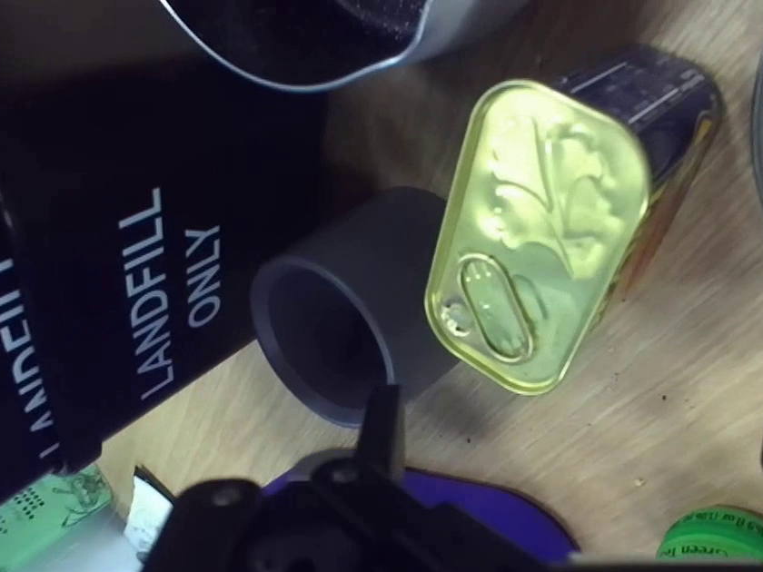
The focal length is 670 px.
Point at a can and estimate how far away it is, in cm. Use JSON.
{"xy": [584, 148], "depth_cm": 16.5}
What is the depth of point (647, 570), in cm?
9.5
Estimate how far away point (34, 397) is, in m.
0.26
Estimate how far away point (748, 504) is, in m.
0.28
